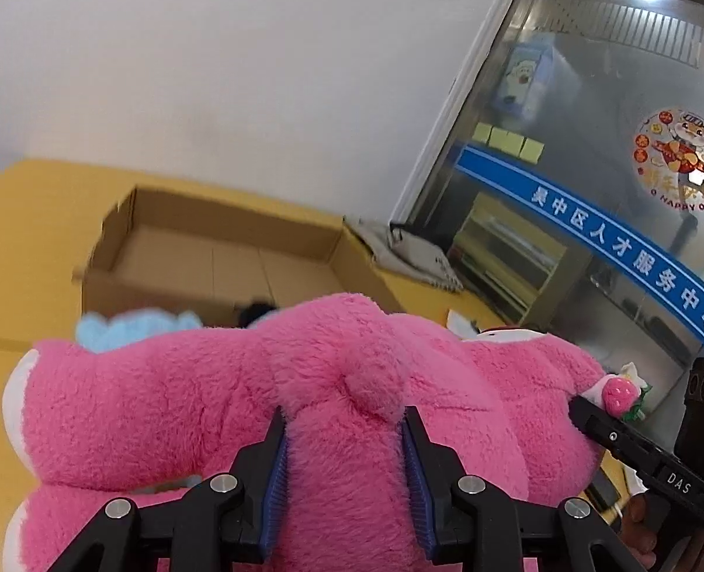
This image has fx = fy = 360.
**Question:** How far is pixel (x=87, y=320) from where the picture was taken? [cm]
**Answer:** Pixel (x=87, y=320) sits about 28.0 cm away.

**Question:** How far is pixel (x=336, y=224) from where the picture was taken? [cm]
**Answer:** Pixel (x=336, y=224) sits about 111.1 cm away.

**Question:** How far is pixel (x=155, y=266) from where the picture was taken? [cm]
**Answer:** Pixel (x=155, y=266) sits about 50.2 cm away.

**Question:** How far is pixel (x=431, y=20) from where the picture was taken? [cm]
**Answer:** Pixel (x=431, y=20) sits about 98.7 cm away.

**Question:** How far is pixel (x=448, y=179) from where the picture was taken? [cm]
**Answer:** Pixel (x=448, y=179) sits about 134.3 cm away.

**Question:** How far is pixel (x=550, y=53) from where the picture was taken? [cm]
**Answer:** Pixel (x=550, y=53) sits about 94.1 cm away.

